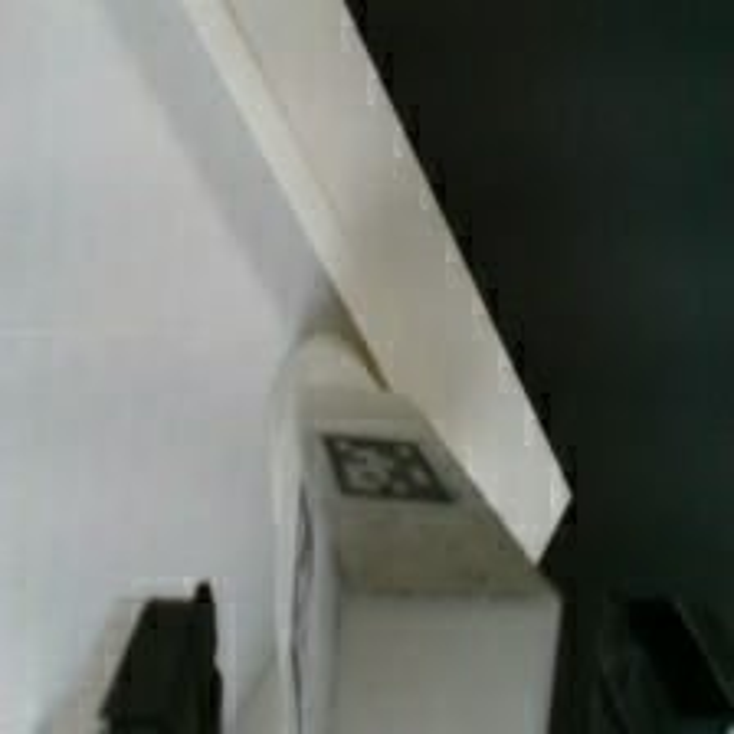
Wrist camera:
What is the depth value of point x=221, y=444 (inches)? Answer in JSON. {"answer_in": 6}
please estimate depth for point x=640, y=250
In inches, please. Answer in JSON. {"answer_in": 7}
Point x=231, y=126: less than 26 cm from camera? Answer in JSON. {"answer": true}
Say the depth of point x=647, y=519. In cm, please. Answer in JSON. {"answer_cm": 19}
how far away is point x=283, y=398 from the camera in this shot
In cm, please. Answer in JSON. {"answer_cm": 15}
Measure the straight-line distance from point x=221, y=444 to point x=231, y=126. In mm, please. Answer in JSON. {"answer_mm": 52}
